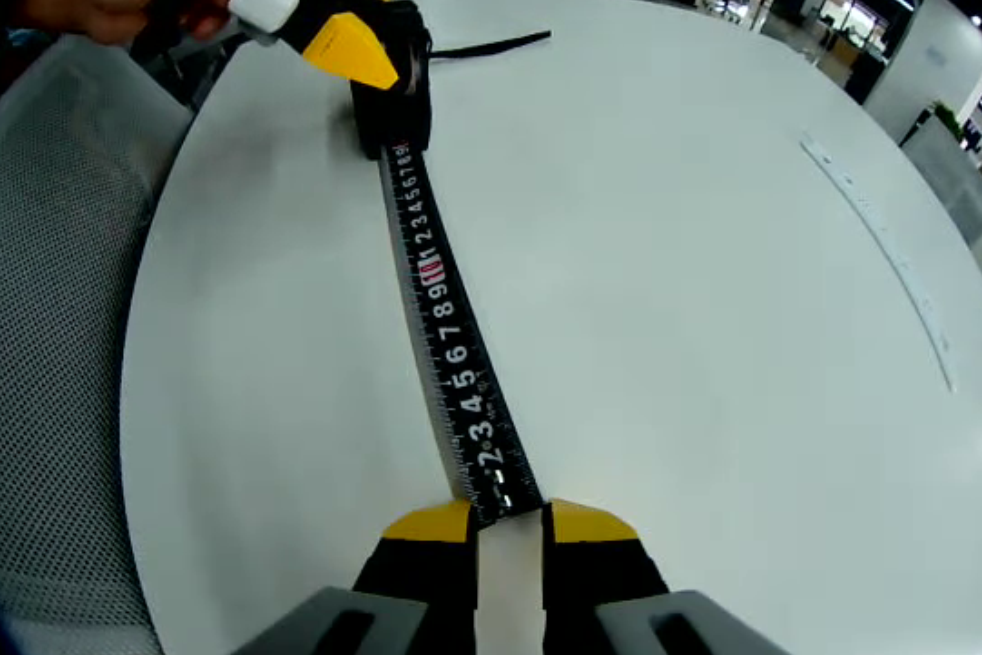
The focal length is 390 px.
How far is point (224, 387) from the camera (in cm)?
13.4
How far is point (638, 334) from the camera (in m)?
0.164
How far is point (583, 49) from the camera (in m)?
0.308
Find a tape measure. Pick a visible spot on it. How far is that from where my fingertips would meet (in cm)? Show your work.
Where the fingertips would meet: pixel (522, 496), depth ≈ 12.5 cm
Tape measure: pixel (483, 458), depth ≈ 12.3 cm
Ahead = object depth - fingertip depth = 12.3 - 12.5 = -0.2 cm
Right of the fingertips ≈ -1.3 cm
Down from the fingertips ≈ -1.6 cm
Straight-line distance = √(ahead² + right² + down²) = √((-0.2)² + (-1.3)² + (-1.6)²) = 2.1 cm
